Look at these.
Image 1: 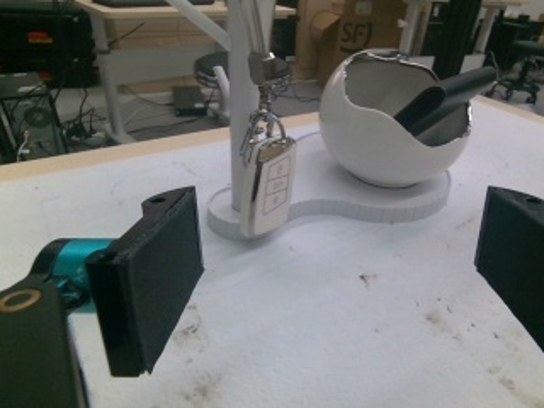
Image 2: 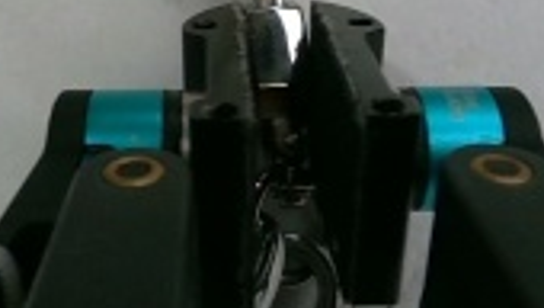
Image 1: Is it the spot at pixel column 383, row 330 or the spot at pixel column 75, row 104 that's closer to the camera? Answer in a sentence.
The nearer to the camera, of the spot at pixel column 383, row 330 and the spot at pixel column 75, row 104, is the spot at pixel column 383, row 330.
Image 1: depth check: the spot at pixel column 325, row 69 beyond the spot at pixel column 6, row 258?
yes
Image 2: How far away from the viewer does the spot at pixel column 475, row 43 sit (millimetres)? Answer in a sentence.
The range from the camera to the spot at pixel column 475, row 43 is 117 mm.
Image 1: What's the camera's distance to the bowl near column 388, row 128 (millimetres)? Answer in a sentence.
As far as I can tell, the bowl near column 388, row 128 is 272 mm from the camera.
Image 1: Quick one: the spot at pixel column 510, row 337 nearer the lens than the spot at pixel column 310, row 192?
yes
